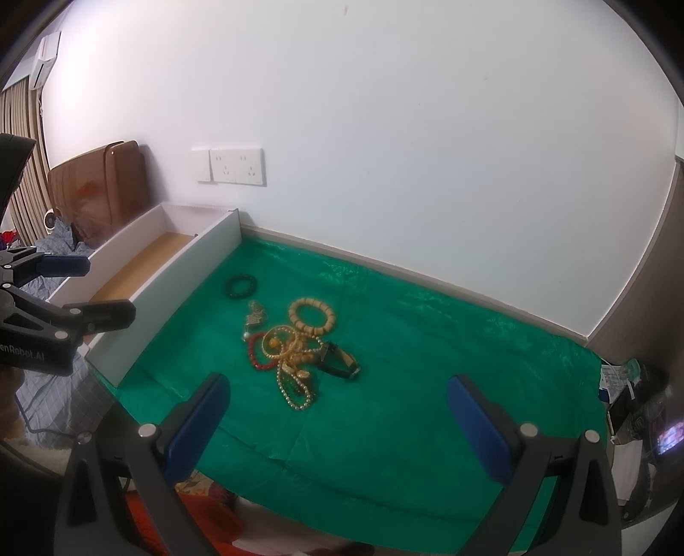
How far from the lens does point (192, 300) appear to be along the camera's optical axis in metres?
0.497

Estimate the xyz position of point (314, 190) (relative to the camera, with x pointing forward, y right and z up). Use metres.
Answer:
(0.516, -0.047, 0.219)

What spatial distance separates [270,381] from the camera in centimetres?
38.9

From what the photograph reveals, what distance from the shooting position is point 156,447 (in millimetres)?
56

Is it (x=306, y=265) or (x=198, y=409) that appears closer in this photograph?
(x=198, y=409)

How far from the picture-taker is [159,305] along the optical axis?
41.9 cm

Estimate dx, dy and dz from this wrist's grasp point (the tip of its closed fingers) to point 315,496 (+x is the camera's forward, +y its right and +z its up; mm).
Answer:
(136, -29, -224)

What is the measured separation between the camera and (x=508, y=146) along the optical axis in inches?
12.60

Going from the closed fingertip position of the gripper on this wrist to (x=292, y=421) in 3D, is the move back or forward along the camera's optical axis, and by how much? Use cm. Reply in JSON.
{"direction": "forward", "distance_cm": 21.3}

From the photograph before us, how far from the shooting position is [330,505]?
0.843ft

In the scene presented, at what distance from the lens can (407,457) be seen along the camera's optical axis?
311 mm

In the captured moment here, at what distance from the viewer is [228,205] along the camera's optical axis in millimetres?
622

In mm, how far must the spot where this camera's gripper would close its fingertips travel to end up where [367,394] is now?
286

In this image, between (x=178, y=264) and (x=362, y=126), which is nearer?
(x=362, y=126)

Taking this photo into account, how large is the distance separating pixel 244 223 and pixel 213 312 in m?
0.272

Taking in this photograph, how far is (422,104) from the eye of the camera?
1.104ft

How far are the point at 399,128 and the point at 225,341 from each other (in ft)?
1.594

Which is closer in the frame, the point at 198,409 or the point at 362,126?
the point at 198,409

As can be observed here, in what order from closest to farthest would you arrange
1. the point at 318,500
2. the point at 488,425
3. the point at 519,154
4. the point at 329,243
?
the point at 488,425 < the point at 318,500 < the point at 519,154 < the point at 329,243

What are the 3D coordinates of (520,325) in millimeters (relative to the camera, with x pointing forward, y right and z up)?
(474, 406, -67)

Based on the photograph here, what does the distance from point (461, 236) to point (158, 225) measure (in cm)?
82.3

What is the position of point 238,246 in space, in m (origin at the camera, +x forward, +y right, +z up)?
(0.644, -0.257, 0.125)

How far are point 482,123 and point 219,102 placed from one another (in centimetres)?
55.0

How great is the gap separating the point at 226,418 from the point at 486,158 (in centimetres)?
59.0

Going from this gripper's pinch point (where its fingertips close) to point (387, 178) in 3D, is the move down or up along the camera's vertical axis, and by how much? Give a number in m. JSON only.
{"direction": "up", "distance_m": 0.252}

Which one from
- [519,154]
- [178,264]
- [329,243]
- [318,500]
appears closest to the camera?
[318,500]

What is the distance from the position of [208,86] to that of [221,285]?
0.491 m
